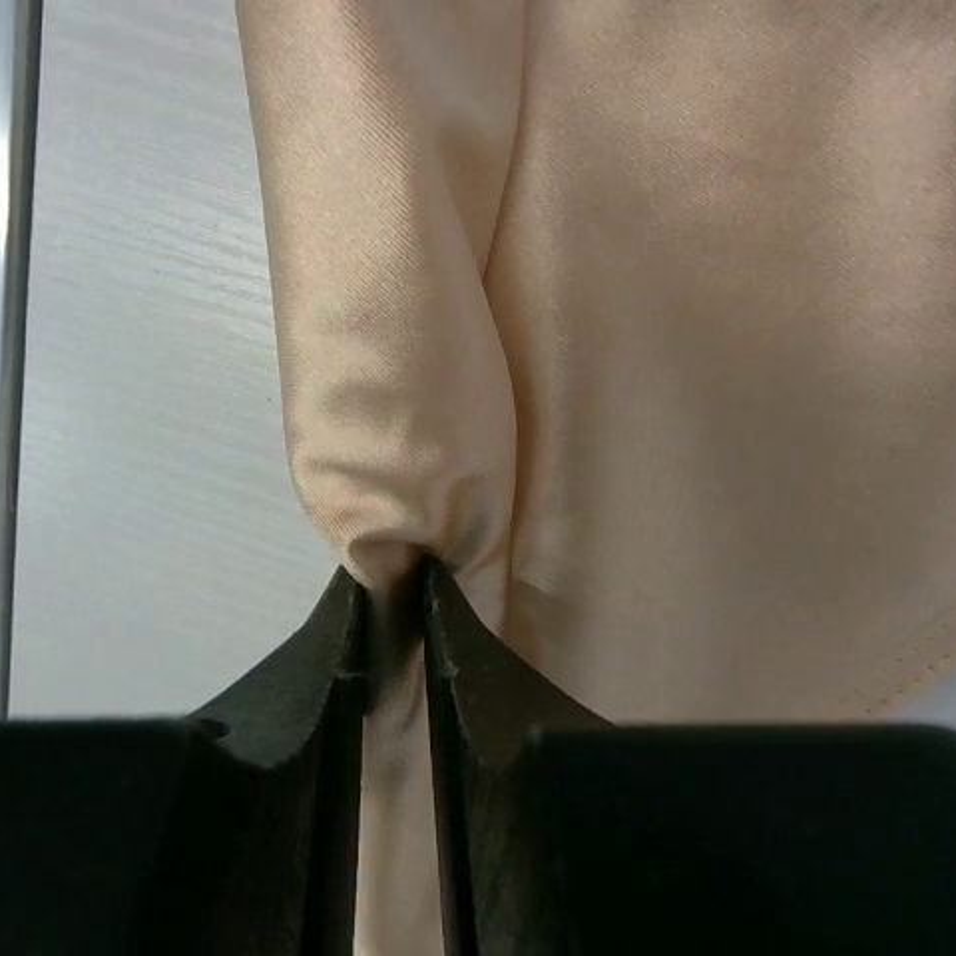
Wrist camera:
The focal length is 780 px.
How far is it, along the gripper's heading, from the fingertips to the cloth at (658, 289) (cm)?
Looks like 2.2 centimetres.
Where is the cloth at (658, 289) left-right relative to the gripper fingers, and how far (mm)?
Should be 42 millimetres to the right.
